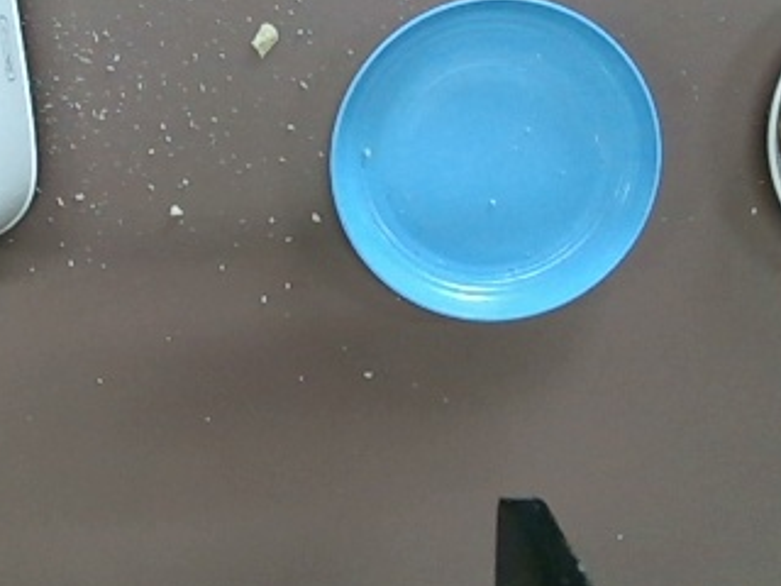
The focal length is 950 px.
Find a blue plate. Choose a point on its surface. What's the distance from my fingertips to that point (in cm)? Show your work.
Where the fingertips would meet: pixel (222, 519), depth ≈ 16.4 cm
Blue plate: pixel (499, 152), depth ≈ 58.0 cm
Ahead = object depth − fingertip depth = 58.0 − 16.4 = 41.6 cm
Right of the fingertips ≈ 14.3 cm
Down from the fingertips ≈ -6.8 cm
Distance = √(ahead² + right² + down²) = √(41.6² + 14.3² + (-6.8)²) = 44.5 cm
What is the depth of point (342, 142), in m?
0.567
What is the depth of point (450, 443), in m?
0.618
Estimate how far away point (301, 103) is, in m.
0.585
